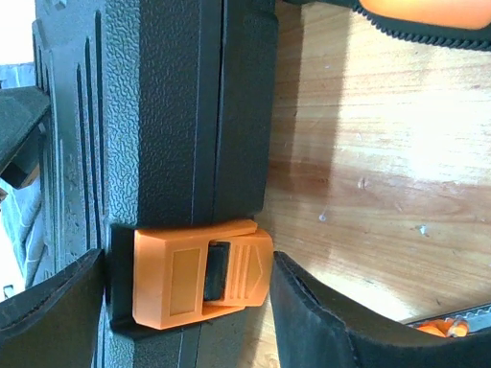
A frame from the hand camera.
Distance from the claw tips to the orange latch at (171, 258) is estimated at 3.1 cm.
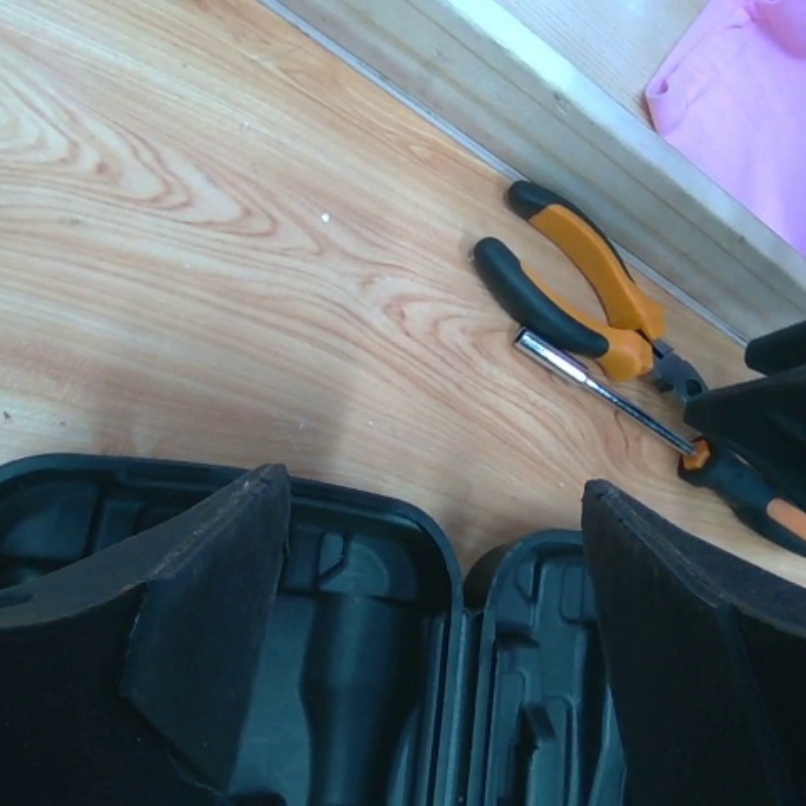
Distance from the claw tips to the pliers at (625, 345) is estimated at 15.8 cm.
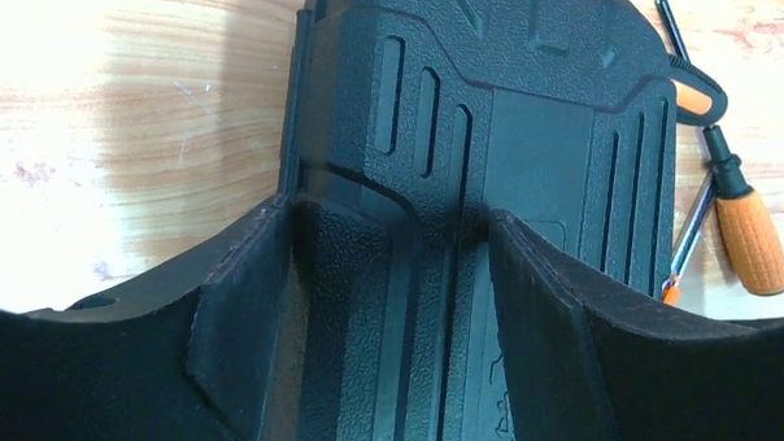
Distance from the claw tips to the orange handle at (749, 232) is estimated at 24.8 cm.
